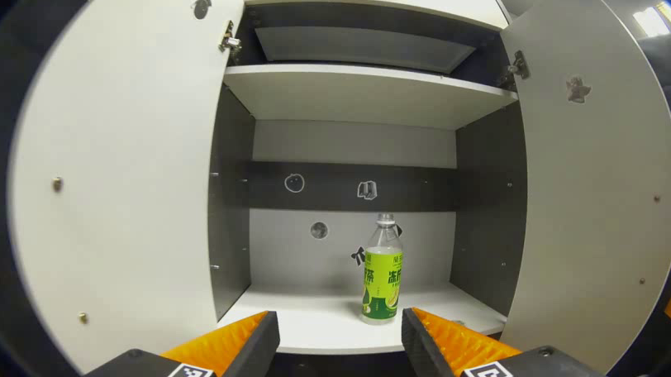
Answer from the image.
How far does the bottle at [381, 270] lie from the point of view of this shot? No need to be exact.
41 cm.
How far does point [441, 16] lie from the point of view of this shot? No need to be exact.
36 cm.
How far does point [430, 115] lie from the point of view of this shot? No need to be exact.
54 cm.
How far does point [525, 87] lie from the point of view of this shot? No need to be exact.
33 cm.
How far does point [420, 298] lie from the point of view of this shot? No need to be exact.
53 cm.
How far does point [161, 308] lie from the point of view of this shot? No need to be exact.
20 cm.
